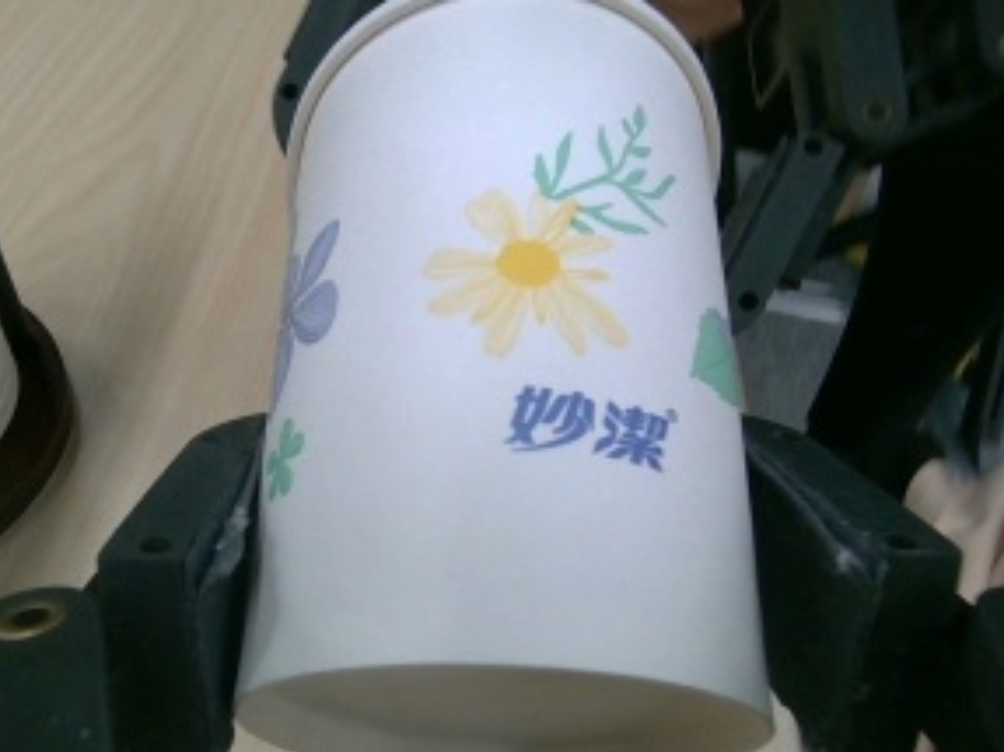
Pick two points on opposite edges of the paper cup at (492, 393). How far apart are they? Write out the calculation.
Actual span ≈ 4.5 cm
Endpoints: (274, 393), (739, 393)
Span in the image = 739 - 274 = 465 px
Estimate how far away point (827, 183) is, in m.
0.121
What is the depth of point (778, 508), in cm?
7.3
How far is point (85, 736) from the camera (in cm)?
5.3
